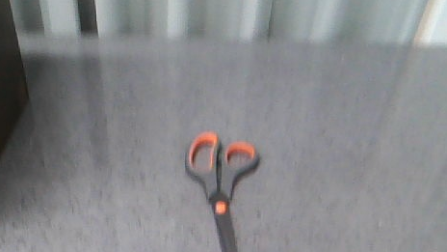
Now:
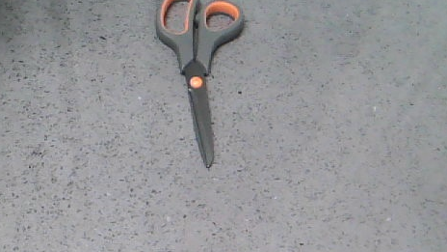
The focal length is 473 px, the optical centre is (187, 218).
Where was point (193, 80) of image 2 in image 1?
[217, 207]
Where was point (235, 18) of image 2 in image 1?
[251, 156]
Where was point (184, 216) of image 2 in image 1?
out of view
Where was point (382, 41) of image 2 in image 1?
[381, 167]
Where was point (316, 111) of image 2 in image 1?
[327, 227]
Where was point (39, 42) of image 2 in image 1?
[91, 182]
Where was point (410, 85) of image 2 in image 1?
[410, 202]
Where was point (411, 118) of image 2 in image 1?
[414, 230]
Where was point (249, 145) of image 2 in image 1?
out of view
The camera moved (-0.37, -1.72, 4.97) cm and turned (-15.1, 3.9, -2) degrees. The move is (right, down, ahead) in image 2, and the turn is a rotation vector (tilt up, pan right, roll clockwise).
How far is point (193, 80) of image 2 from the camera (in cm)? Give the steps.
Same point in image 1: (217, 207)
Lens distortion: small
With the camera's turn undone = (217, 207) rotated by (15.1, -3.9, 2) degrees = (188, 79)
Disparity in x = 188 − 193 = -5 px, too small to triangulate
Depth ≈ 38.1 cm
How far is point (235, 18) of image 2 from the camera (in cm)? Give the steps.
Same point in image 1: (251, 156)
Lens distortion: small
With the camera's turn undone = (251, 156) rotated by (15.1, -3.9, 2) degrees = (226, 24)
Disparity in x = 226 − 235 = -9 px, too small to triangulate
Depth ≈ 42.8 cm
